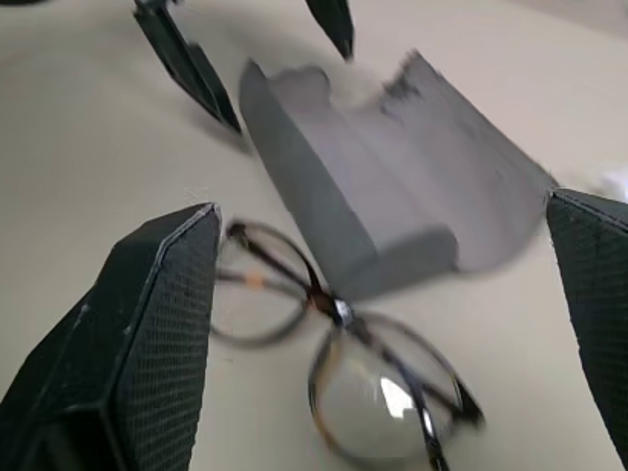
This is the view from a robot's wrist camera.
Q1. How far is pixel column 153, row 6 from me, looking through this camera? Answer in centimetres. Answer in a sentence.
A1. From the lens, pixel column 153, row 6 is about 26.9 centimetres away.

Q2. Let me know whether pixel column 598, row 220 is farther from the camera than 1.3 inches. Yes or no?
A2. yes

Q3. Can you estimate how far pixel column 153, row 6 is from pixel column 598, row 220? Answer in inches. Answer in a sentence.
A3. Going straight from pixel column 598, row 220 to pixel column 153, row 6 covers 9.4 inches.

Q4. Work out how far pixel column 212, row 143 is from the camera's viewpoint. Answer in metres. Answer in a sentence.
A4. The estimated depth of pixel column 212, row 143 from the camera is 0.339 metres.

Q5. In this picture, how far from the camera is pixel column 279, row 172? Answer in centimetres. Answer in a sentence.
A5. The estimated depth of pixel column 279, row 172 from the camera is 29.9 centimetres.

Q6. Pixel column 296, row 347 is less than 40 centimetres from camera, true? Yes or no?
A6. yes

